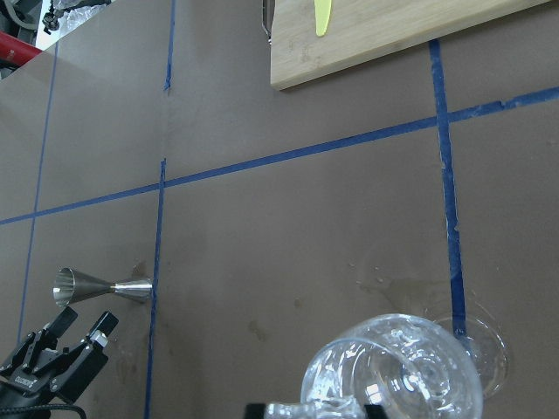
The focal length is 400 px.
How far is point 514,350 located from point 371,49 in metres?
0.306

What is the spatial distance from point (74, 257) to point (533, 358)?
0.690 metres

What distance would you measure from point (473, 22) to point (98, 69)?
26.65 inches

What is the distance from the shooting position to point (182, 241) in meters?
0.556

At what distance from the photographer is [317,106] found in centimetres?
46.3

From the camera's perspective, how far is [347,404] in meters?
0.146

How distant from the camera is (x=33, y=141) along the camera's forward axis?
35.31 inches

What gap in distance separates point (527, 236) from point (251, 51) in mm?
396

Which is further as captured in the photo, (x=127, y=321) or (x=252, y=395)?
(x=127, y=321)

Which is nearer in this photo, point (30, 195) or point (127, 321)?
point (127, 321)

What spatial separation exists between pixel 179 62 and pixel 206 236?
0.290 metres

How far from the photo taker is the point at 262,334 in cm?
45.4

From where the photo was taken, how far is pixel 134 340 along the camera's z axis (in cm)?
58.0

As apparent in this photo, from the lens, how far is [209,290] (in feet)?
1.682

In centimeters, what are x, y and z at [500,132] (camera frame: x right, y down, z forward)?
(18.9, -6.5, 34.6)

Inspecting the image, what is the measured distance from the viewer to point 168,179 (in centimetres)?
59.9

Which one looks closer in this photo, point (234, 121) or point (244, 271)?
point (244, 271)

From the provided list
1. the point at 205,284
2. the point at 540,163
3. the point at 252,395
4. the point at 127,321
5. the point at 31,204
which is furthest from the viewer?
the point at 31,204

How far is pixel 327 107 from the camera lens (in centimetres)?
45.5

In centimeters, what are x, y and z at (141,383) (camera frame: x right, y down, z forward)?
(-19.2, 24.2, 55.7)

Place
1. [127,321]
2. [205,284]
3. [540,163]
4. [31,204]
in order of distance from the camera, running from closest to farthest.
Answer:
[540,163] → [205,284] → [127,321] → [31,204]

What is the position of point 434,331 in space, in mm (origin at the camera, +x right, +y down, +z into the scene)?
(85, 68, 223)

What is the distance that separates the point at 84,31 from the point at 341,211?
738mm
